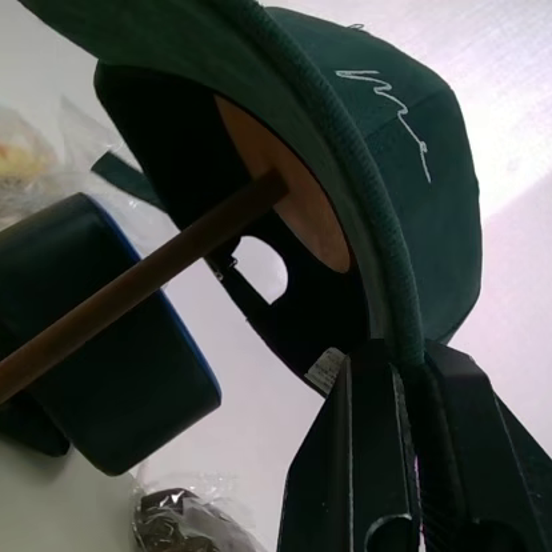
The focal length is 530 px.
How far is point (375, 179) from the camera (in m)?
0.080
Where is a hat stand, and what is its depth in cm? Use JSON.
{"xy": [95, 322], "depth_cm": 19.3}
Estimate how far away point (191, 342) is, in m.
0.328
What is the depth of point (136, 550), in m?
0.391
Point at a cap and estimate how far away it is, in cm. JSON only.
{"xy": [334, 148], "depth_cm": 7.9}
